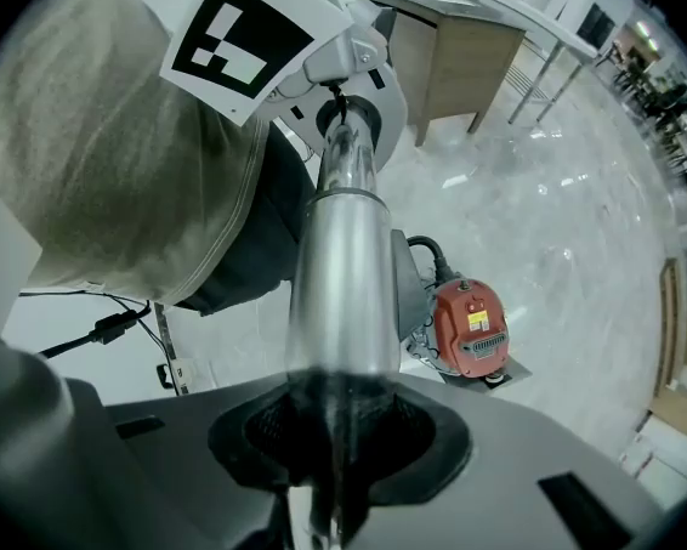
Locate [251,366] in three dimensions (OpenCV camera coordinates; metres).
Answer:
(-0.571, 0.567, 1.006)

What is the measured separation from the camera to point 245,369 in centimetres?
101.2

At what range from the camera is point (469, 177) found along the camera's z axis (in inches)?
34.57

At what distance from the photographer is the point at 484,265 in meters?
0.836

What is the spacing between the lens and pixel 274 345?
99.0cm

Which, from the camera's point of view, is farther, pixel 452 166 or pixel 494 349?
pixel 452 166

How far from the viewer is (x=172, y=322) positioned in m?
1.158

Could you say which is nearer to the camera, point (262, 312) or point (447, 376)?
point (447, 376)

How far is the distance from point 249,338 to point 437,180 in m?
1.436

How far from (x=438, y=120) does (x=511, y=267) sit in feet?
3.310

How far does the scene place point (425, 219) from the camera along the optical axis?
2.974 feet

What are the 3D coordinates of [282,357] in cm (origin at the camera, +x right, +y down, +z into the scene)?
(-35.3, 47.6, 97.8)

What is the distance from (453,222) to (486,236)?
0.199 m

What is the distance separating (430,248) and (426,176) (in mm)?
538

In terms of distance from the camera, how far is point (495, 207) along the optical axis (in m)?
0.842

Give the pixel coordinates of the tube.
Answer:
(345,262)

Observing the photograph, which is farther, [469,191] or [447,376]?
[469,191]

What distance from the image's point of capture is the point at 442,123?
923 millimetres
